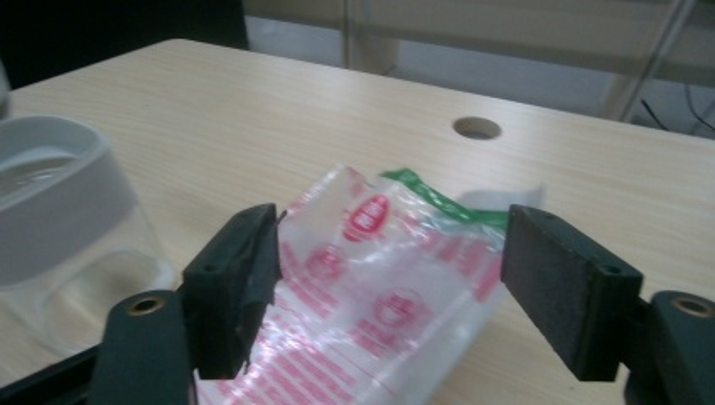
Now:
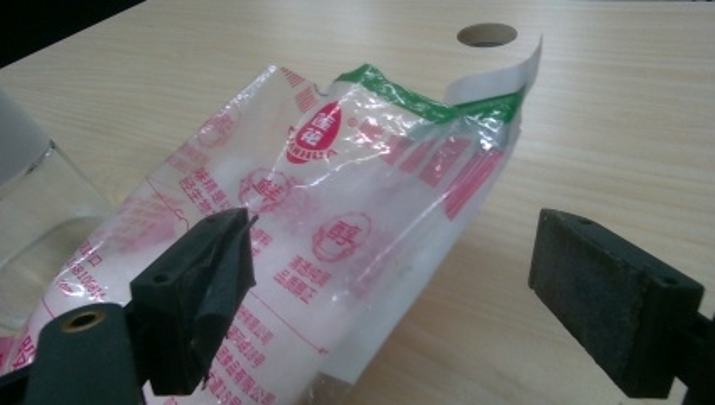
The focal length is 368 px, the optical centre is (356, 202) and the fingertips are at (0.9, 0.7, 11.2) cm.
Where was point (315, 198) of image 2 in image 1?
[370, 272]
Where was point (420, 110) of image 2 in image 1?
[449, 211]
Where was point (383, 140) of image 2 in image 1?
[421, 231]
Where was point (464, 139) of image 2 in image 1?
[488, 236]
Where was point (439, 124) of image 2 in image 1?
[465, 224]
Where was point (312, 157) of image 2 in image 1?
[365, 238]
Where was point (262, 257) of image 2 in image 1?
[333, 317]
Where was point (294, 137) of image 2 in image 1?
[348, 219]
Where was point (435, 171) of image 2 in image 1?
[464, 262]
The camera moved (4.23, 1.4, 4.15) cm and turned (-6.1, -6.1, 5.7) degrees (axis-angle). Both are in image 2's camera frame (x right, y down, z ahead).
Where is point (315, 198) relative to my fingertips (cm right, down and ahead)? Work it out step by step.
In image 1: (370, 272)
Lens distortion: small
Corrected for the turn = (370, 272) rotated by (6.1, 6.1, -5.7) degrees = (414, 229)
Disparity in x = 414 - 315 = 99 px
Pixels from centre = 414 - 356 = 58 px
Depth = (focal length * move right - pixels from centre * move ahead) / disparity = (368 * 4.23 - 58 * 4.15) / 99 = (1556.64 - 240.7) / 99 = 1315.94 / 99 = 13.3 cm
Right of the camera = (x - centre x) * depth / focal length = (315 - 356) * 13.3 / 368 = -1.5 cm
Down from the camera = (y - centre y) * depth / focal length = (198 - 202) * 13.3 / 368 = -0.1 cm
From the fingertips = (right, down, depth) - fingertips = (-1.5, -0.1, 13.3) - (0.9, 0.7, 11.2) = (-2.4, -0.8, 2.1) cm
Between the fingers? no
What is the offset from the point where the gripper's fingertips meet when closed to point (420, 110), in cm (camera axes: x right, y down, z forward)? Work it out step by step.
In image 1: (449, 211)
Lens distortion: small
Corrected for the turn = (449, 211) rotated by (6.1, 6.1, -5.7) degrees = (491, 160)
Disparity in x = 491 - 420 = 71 px
Pixels from centre = 491 - 356 = 135 px
Depth = (focal length * move right - pixels from centre * move ahead) / disparity = (368 * 4.23 - 135 * 4.15) / 71 = (1556.64 - 560.25) / 71 = 996.39 / 71 = 14.0 cm
Right of the camera = (x - centre x) * depth / focal length = (420 - 356) * 14.0 / 368 = 2.4 cm
Down from the camera = (y - centre y) * depth / focal length = (110 - 202) * 14.0 / 368 = -3.5 cm
From the fingertips = (right, down, depth) - fingertips = (2.4, -3.5, 14.0) - (0.9, 0.7, 11.2) = (1.5, -4.2, 2.8) cm
Between the fingers? no
